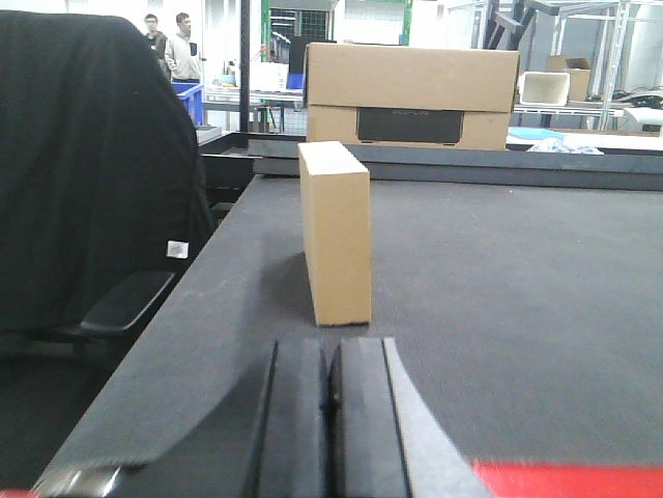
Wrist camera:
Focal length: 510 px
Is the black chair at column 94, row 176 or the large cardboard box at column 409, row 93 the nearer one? black chair
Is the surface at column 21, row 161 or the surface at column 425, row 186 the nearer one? surface at column 21, row 161
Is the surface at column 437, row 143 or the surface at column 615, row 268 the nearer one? surface at column 615, row 268
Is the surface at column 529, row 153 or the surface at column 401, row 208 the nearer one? surface at column 401, row 208
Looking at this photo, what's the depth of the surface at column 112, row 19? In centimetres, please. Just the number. 87.9
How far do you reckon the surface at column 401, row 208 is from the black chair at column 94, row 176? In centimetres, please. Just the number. 54.9
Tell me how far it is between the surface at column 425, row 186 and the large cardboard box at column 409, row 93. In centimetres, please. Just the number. 19.8
